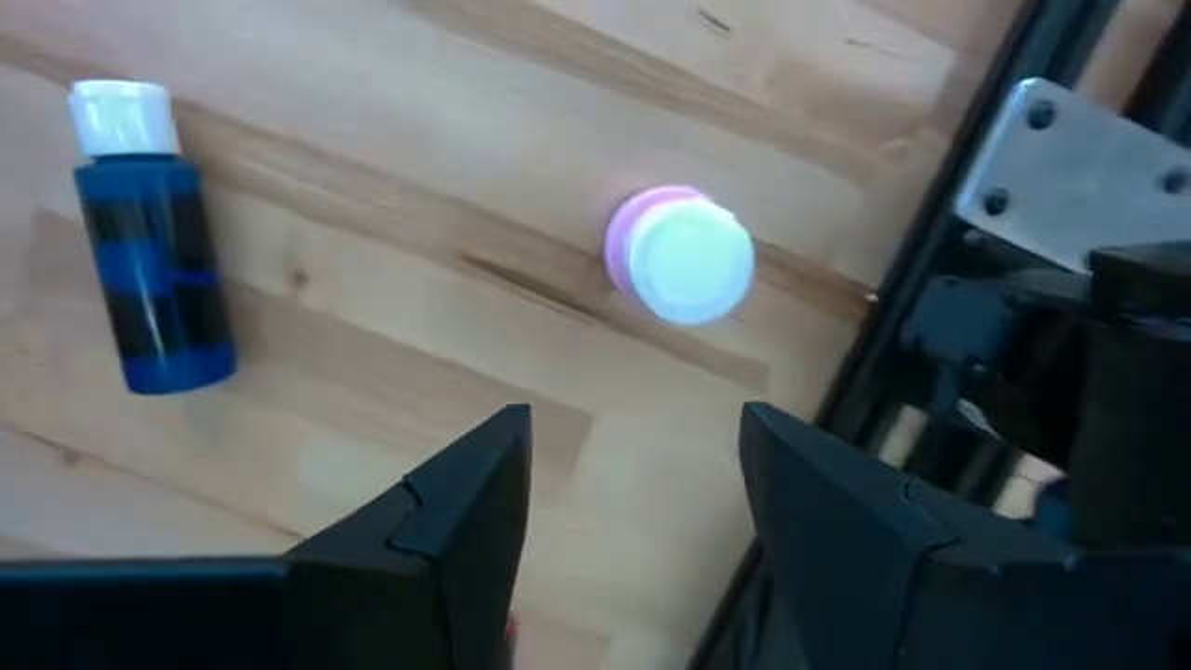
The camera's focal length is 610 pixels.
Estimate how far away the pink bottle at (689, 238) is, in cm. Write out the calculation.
Physical span ≈ 2.6 cm
Endpoints: (644, 305), (714, 202)
Span in pixels = sqrt((714 - 644)^2 + (305 - 202)^2) = 125 px
Depth = focal length * physical span / span in pixels = 610 * 2.6 / 125 = 12.7 cm
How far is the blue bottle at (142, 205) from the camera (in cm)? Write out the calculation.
Physical span ≈ 10.0 cm
Endpoints: (116, 80), (182, 392)
Span in pixels = sqrt((182 - 116)^2 + (392 - 80)^2) = 319 px
Depth = focal length * physical span / span in pixels = 610 * 10.0 / 319 = 19.1 cm
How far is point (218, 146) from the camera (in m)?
0.213
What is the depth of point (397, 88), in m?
0.211
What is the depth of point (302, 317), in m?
0.228
